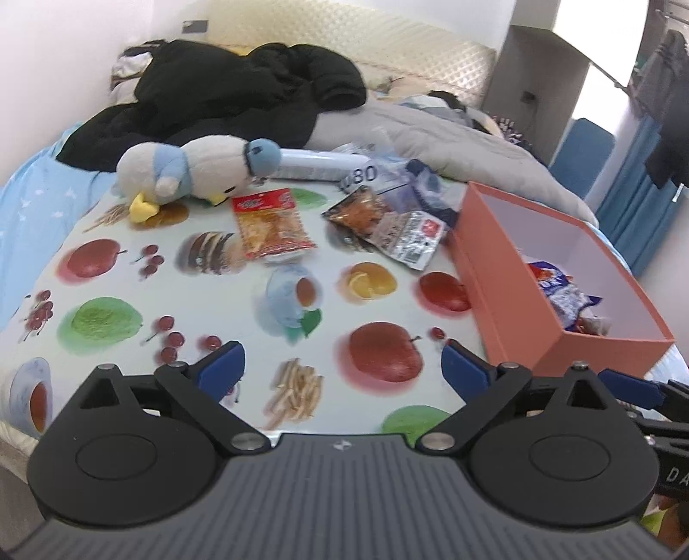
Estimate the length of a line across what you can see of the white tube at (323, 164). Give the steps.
True size ≈ 5.9 cm
Edge pixels: (322, 181), (324, 151)
Apparent size = √((324 − 322)² + (181 − 151)²) = 30 px
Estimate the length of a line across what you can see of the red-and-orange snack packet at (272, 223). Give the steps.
True size ≈ 9.6 cm
Edge pixels: (239, 232), (299, 216)
Apparent size = √((299 − 239)² + (232 − 216)²) = 62 px
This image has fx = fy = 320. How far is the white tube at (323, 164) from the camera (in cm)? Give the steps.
Distance from the camera = focal length × true size / apparent size = 320 × 5.9 / 30 = 62.9 cm
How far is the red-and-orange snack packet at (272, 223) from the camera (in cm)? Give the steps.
Distance from the camera = focal length × true size / apparent size = 320 × 9.6 / 62 = 49.5 cm
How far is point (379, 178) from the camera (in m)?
0.556
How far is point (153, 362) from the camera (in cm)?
26.2
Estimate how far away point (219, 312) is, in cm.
33.5
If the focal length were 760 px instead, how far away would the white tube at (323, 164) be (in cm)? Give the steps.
Distance from the camera = focal length × true size / apparent size = 760 × 5.9 / 30 = 149.5 cm
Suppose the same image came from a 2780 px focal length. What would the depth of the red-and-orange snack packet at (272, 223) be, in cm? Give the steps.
Distance from the camera = focal length × true size / apparent size = 2780 × 9.6 / 62 = 430.5 cm
